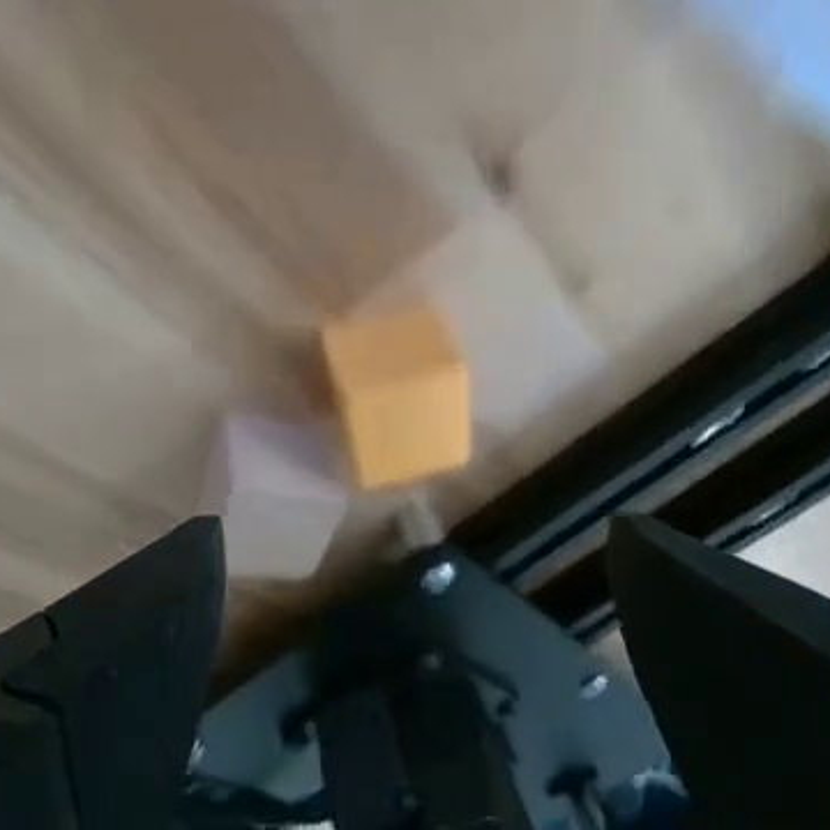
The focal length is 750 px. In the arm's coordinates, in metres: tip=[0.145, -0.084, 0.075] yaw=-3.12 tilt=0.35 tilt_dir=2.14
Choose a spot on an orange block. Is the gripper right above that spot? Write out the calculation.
Orange block: at (397, 370)
Spot straight below the gripper: (325, 268)
Error right in the picture ≈ 0.013 m
Error up in the picture ≈ -0.016 m
Picture right, in the arm's axes = (cos(yaw), sin(yaw)) = (cos(-3.12), sin(-3.12)) = (-1.000, -0.022)
Picture up, in the arm's axes = (-sin(yaw), cos(yaw)) = (0.022, -1.000)
Move = error right × picture right + error up × picture up = 0.013 × (-1.000, -0.022) + (-0.016) × (0.022, -1.000) = (-0.013, 0.016) m
Goal = tip + move = (0.145, -0.084) + (-0.013, 0.016) = (0.132, -0.068) m
Distance to move = √((-0.013)² + 0.016²) = 0.021 m
Lined up (within 0.02 m)? 0.021 ≥ 0.02, so no
